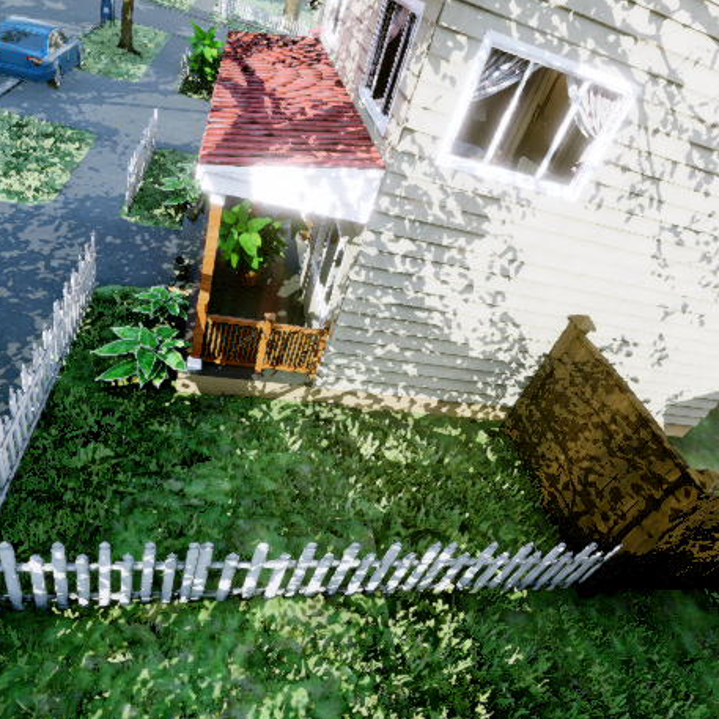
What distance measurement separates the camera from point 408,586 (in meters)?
6.01

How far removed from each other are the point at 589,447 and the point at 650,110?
435 cm

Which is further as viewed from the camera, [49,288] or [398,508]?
[49,288]

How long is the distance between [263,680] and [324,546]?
1.57 meters

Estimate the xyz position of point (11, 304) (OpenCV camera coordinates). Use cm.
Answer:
(-541, -88, 790)

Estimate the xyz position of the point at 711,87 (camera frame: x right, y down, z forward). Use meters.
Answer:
(4.04, -3.13, 5.57)

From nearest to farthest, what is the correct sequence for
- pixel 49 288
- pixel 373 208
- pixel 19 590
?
1. pixel 19 590
2. pixel 373 208
3. pixel 49 288

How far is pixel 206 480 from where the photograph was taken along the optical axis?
651cm

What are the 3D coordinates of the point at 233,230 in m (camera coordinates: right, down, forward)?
(-1.95, -2.02, 7.76)

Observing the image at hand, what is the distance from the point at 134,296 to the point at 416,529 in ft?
20.1

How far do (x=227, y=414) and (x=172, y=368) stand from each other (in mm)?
1213

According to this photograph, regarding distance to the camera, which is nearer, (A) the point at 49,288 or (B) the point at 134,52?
(A) the point at 49,288

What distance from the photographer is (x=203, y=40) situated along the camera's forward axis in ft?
55.9

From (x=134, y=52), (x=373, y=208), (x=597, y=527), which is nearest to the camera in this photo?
(x=373, y=208)

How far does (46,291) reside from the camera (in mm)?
8321

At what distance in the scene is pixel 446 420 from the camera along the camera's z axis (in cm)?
869

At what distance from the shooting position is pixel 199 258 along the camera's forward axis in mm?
9488

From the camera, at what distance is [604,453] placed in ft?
22.3

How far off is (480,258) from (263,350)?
333 centimetres

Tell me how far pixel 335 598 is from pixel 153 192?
1009 centimetres

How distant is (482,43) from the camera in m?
4.91

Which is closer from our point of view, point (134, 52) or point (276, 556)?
point (276, 556)

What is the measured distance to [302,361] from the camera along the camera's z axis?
7.67m
